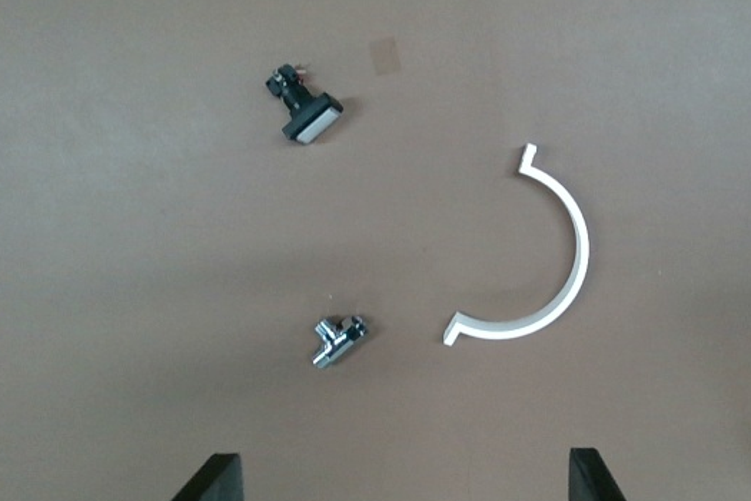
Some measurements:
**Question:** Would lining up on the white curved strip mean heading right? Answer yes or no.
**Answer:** yes

